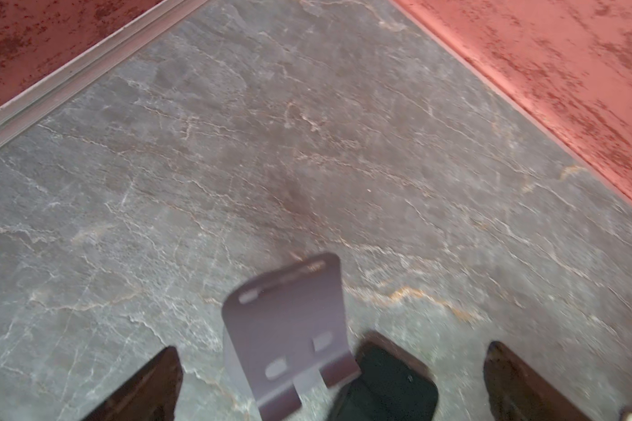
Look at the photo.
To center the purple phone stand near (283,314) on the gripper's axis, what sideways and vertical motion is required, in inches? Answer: It's 0.9 in to the left and 1.2 in down in the gripper's frame.
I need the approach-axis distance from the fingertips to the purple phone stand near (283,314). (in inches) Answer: 1.8 in forward.
